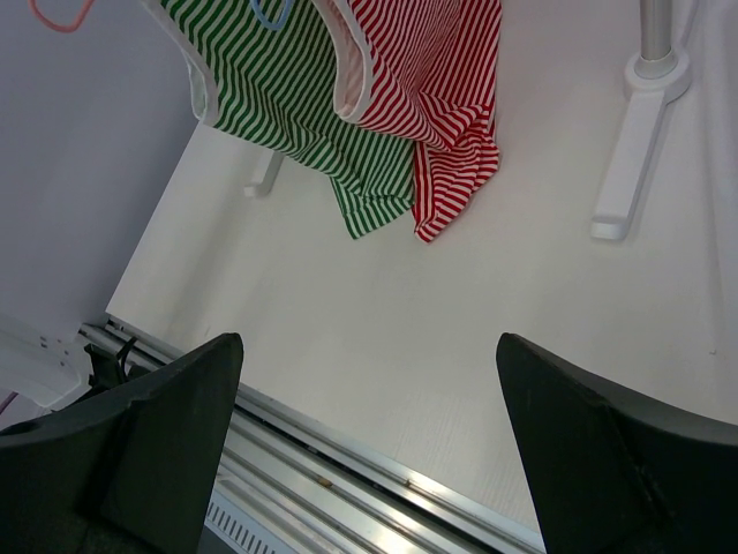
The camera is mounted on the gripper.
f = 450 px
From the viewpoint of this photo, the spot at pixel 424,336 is 19.2 inches away.
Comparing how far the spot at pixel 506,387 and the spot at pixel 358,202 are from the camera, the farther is the spot at pixel 358,202.
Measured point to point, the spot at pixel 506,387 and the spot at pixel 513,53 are 21.2 inches apart.
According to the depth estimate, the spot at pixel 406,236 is 21.3 inches from the camera.
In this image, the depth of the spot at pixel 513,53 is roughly 21.9 inches.
